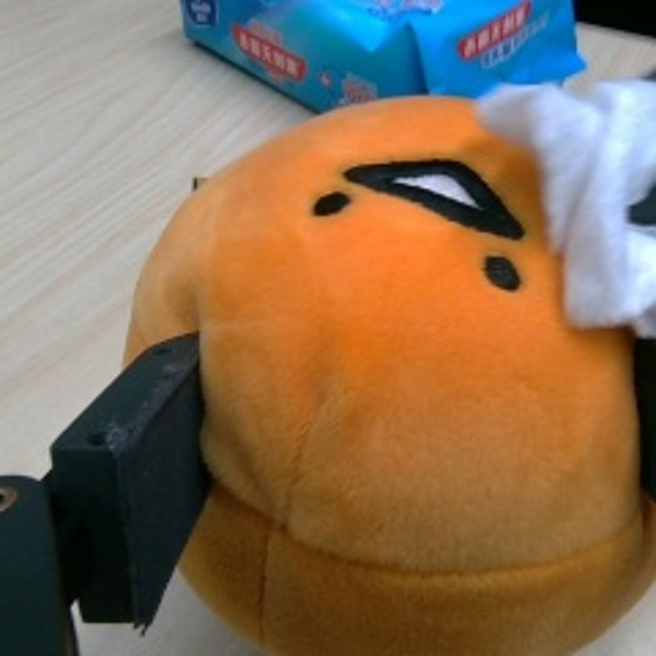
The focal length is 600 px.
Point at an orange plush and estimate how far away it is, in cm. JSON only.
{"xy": [430, 523], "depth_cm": 6.9}
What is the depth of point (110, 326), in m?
0.207
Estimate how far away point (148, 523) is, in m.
0.068
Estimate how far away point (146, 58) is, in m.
0.348
